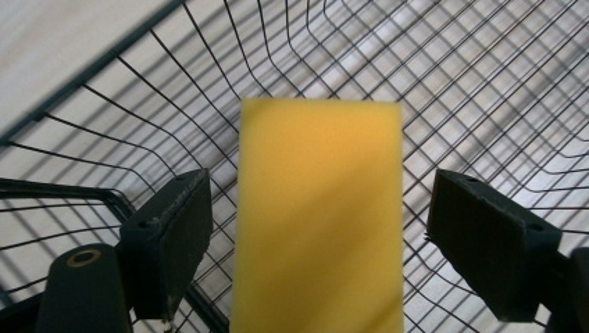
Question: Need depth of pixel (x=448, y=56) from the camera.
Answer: That's 165 mm.

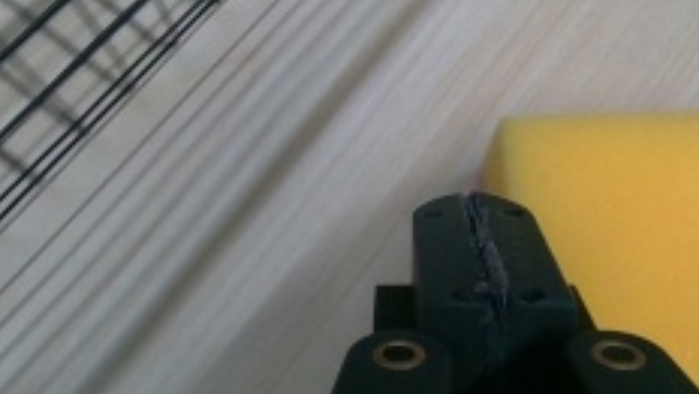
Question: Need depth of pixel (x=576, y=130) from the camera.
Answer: That's 131 mm.

